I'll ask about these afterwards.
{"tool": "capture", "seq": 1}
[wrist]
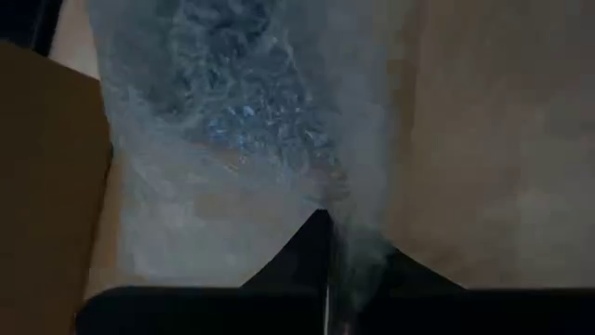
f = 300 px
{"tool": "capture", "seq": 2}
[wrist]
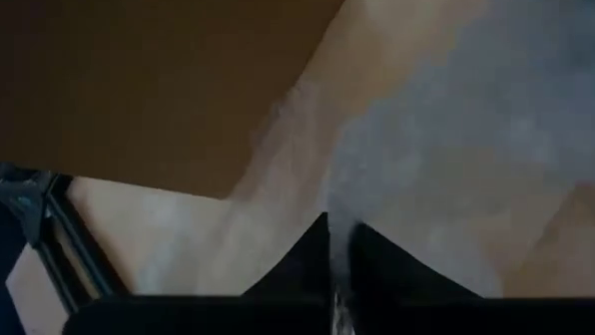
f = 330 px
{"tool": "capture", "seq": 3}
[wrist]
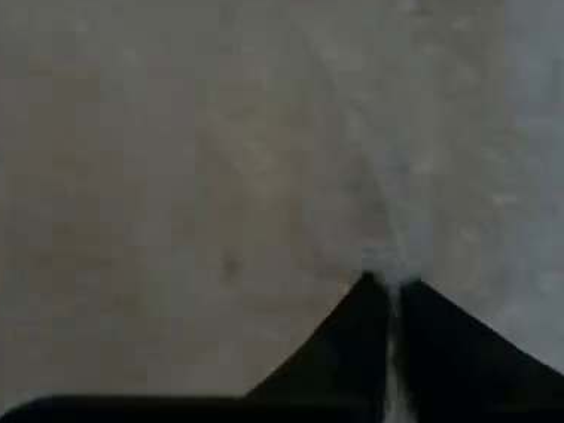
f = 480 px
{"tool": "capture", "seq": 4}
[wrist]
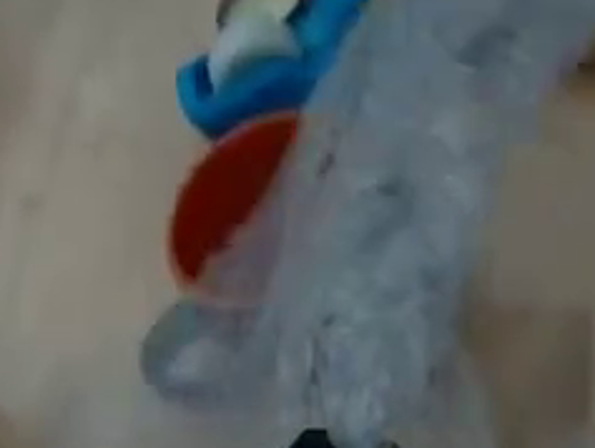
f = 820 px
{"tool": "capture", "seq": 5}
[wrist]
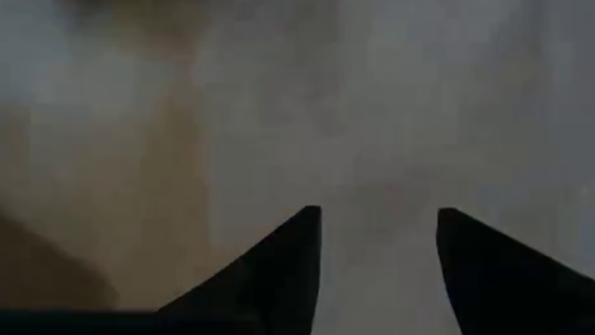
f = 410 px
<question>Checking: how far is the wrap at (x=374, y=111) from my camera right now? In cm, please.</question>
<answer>16.5</answer>
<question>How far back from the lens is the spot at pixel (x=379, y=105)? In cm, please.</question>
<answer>16.5</answer>
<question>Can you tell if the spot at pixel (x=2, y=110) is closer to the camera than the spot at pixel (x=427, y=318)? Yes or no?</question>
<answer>No.</answer>
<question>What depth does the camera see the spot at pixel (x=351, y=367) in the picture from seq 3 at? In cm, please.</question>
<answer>6.3</answer>
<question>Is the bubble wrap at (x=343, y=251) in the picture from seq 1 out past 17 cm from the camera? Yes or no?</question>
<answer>No.</answer>
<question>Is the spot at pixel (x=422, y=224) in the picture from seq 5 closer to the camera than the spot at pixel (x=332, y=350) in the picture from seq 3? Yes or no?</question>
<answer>No.</answer>
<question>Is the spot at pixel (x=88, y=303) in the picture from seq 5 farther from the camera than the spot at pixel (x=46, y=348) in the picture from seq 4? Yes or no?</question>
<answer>No.</answer>
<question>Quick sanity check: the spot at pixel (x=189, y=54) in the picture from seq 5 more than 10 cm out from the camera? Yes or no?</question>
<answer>Yes.</answer>
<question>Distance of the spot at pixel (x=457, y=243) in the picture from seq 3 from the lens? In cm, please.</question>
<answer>15.3</answer>
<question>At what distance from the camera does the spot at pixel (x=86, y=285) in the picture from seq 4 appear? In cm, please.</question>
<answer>49.4</answer>
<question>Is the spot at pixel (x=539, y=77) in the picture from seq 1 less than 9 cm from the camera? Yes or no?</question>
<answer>No.</answer>
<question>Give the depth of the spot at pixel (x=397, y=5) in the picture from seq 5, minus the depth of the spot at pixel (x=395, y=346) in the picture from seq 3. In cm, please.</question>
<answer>7.0</answer>
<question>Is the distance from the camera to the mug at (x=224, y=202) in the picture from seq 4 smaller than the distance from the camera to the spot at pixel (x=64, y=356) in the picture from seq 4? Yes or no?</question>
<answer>Yes.</answer>
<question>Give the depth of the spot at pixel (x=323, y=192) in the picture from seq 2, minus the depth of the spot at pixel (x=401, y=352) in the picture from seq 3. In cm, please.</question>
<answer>20.2</answer>
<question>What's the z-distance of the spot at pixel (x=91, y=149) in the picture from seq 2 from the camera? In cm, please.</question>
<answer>21.6</answer>
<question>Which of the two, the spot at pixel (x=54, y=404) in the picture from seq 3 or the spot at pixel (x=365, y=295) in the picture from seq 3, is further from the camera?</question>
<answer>spot at pixel (x=365, y=295) in the picture from seq 3</answer>
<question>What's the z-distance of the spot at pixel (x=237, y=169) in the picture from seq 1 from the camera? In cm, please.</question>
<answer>18.7</answer>
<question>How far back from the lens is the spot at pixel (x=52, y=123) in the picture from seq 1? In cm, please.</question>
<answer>25.5</answer>
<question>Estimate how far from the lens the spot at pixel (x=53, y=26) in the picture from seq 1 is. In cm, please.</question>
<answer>47.6</answer>
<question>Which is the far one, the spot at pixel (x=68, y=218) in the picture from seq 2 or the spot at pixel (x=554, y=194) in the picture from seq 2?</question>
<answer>spot at pixel (x=68, y=218) in the picture from seq 2</answer>
